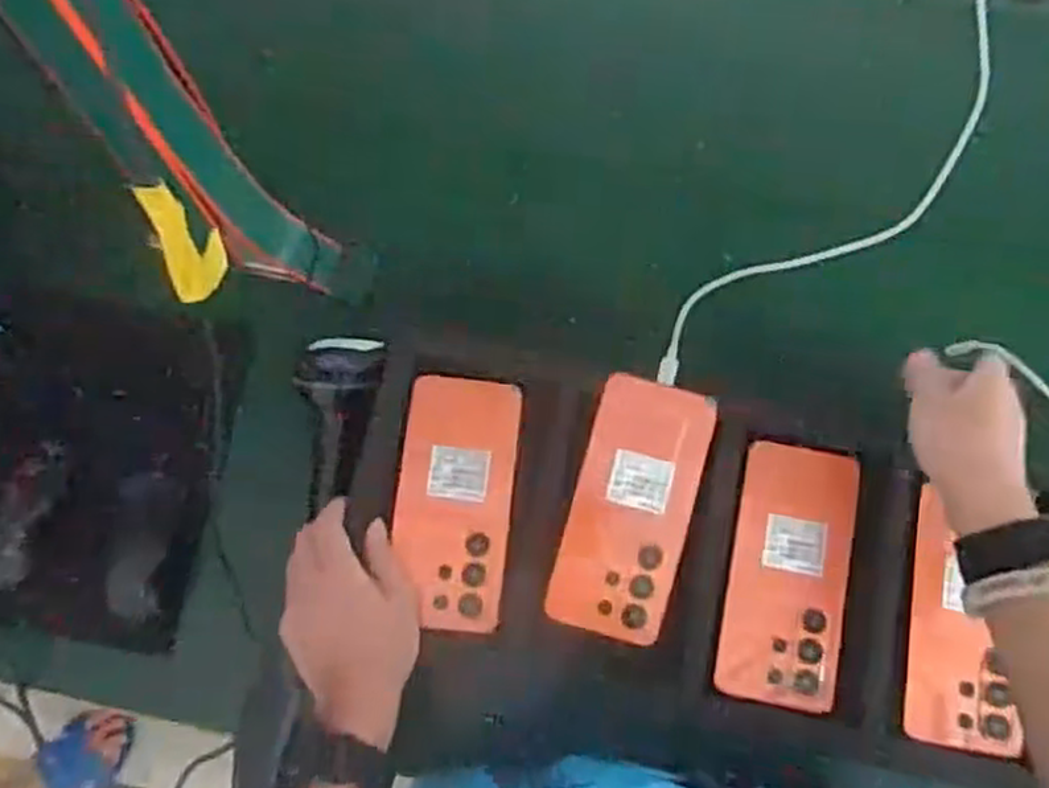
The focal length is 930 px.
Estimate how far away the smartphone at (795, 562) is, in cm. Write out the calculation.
Opposite edges: (807, 448), (772, 705)
Actual span across the line of sight ≈ 17.4 cm
Span in the image = √((807 − 772)² + (705 − 448)²) = 259 px
Distance from the camera = focal length × actual span ÷ span in the image = 930 × 17.4 ÷ 259 = 62.5 cm
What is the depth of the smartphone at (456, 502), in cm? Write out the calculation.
Opposite edges: (468, 378), (438, 630)
Actual span across the line of sight ≈ 17.1 cm
Span in the image = √((468 − 438)² + (630 − 378)²) = 254 px
Distance from the camera = focal length × actual span ÷ span in the image = 930 × 17.1 ÷ 254 = 62.6 cm
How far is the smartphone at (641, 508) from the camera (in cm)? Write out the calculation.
Opposite edges: (666, 385), (597, 634)
Actual span across the line of sight ≈ 17.2 cm
Span in the image = √((666 − 597)² + (634 − 385)²) = 258 px
Distance from the camera = focal length × actual span ÷ span in the image = 930 × 17.2 ÷ 258 = 62.0 cm
